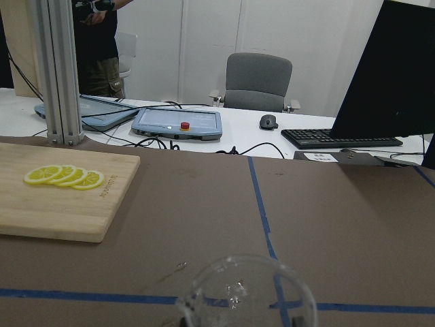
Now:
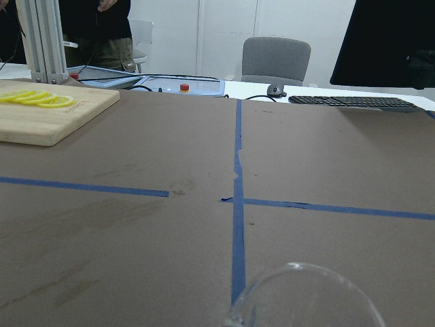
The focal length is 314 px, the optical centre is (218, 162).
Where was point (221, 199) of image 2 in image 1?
[270, 306]
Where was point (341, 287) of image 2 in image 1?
out of view
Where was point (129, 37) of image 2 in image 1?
[116, 56]
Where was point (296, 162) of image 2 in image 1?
[321, 247]
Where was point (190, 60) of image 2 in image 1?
[172, 71]
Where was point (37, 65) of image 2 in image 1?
[53, 126]
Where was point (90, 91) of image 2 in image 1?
[113, 159]
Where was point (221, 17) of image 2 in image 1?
[203, 29]
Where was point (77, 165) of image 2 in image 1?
[133, 269]
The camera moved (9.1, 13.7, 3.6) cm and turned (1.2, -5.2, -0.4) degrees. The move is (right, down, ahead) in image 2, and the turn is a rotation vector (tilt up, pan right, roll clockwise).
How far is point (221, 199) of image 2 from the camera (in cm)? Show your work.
Match in image 1: (270, 306)
Lens distortion: small
Without the rotation = (270, 306) rotated by (-1.2, 5.2, 0.4) degrees = (299, 317)
Shift in y = 317 - 199 = 118 px
Pixels from centre = 317 - 162 = 155 px
Depth = (focal length * move down - pixels from centre * move ahead) / shift = (314 * 13.7 - 155 * 3.6) / 118 = (4301.8 - 558) / 118 = 3743.8 / 118 = 31.7 cm
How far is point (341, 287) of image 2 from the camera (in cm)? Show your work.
Match in image 1: out of view, so can't triangulate
Depth ~ 22.7 cm
